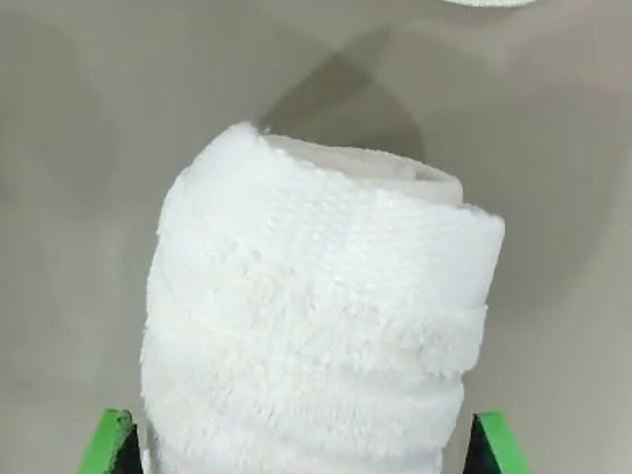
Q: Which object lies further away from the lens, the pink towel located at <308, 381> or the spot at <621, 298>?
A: The spot at <621, 298>.
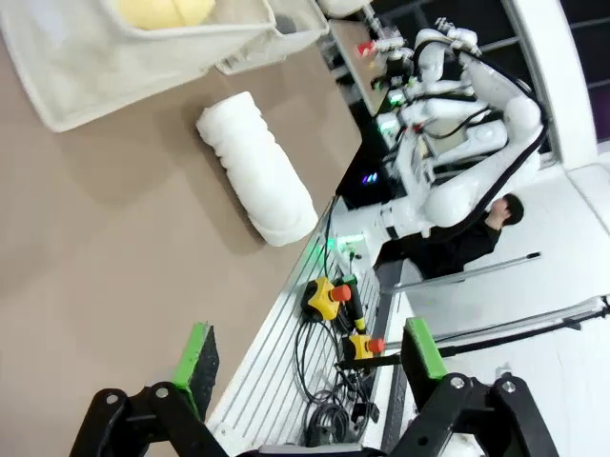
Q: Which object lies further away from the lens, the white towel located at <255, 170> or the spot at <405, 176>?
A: The spot at <405, 176>.
